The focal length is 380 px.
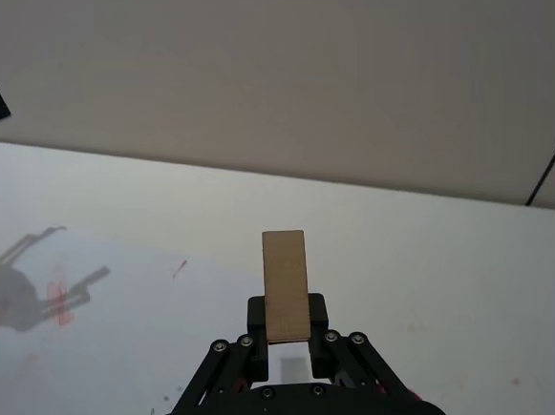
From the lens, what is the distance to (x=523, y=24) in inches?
14.07

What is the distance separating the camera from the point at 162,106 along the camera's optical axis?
0.477 metres

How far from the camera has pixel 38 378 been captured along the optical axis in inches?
11.17

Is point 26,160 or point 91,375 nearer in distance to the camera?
point 91,375

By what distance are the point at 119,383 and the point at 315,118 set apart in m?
0.337

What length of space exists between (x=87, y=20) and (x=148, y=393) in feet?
1.323

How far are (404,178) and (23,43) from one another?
50.3cm

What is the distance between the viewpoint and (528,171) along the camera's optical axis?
1.450ft

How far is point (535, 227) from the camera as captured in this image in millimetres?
403

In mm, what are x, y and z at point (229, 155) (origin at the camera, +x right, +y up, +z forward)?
(-64, 70, 503)

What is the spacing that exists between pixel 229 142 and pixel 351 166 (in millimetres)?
160

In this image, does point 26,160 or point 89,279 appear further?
point 26,160

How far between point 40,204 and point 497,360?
468 millimetres

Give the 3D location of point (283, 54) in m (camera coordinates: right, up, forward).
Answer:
(0.006, 0.168, 0.414)

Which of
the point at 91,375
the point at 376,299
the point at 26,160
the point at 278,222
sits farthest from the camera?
the point at 26,160

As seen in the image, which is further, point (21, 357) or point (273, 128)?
point (273, 128)

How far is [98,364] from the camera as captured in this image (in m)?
0.291

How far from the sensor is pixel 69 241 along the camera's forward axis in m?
0.372

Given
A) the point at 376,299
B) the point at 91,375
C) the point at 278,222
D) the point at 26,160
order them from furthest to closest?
the point at 26,160, the point at 278,222, the point at 376,299, the point at 91,375

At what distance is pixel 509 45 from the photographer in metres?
0.370

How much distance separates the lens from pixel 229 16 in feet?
1.310

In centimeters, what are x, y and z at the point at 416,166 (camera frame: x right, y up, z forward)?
(17.3, 5.1, 46.5)

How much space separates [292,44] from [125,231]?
0.266 m
